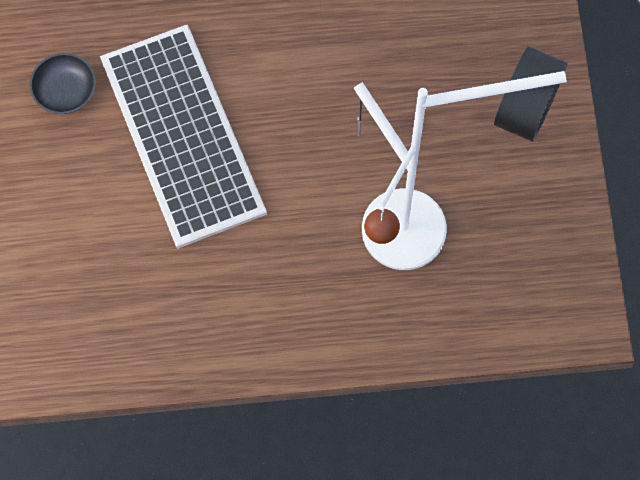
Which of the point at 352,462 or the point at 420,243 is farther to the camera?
the point at 352,462

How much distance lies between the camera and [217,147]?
96.11 inches

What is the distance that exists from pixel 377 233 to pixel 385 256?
284 mm

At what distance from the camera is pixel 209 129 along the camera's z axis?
2446 mm

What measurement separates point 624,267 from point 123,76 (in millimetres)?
1225

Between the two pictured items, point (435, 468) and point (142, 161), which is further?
point (435, 468)

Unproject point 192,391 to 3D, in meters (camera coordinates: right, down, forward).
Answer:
(-0.167, 0.198, 2.345)

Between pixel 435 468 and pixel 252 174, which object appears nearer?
pixel 252 174

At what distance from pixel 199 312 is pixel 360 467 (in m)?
0.908

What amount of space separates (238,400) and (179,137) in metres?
0.373

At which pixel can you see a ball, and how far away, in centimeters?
(382, 227), 210.7 centimeters

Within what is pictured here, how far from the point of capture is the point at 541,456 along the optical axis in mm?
3207

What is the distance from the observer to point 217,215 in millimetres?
2409

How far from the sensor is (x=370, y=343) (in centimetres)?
236.6

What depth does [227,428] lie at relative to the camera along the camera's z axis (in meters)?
3.223

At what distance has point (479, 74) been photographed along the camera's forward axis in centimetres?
249.2

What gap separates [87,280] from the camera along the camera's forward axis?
2394 millimetres

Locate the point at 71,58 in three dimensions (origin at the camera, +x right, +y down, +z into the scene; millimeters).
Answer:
(-344, -251, 2479)
